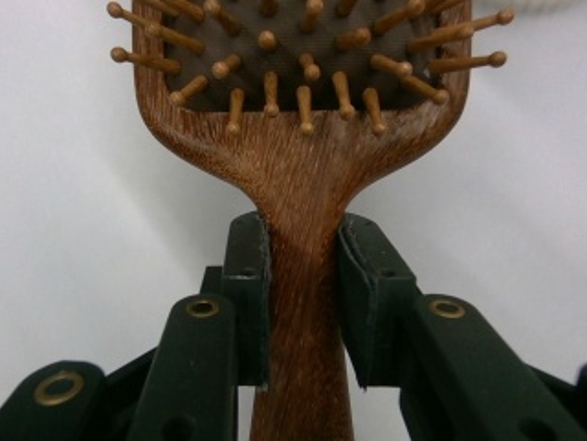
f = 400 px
Question: Depth to point (79,250), please.
Answer: Maybe 0.152 m.

Question: Depth to the handle at (305,276), please.
Answer: Maybe 0.082 m.

Question: Depth to point (81,206), please.
Answer: Maybe 0.157 m.

Question: Depth to point (362,243), please.
Answer: Maybe 0.081 m.

Question: Depth to point (11,329), please.
Answer: Maybe 0.141 m.

Question: Depth to point (226,79), please.
Answer: Maybe 0.080 m.

Question: Determine the distance from point (360,276) to the handle at (305,276).
Answer: That's roughly 0.013 m.

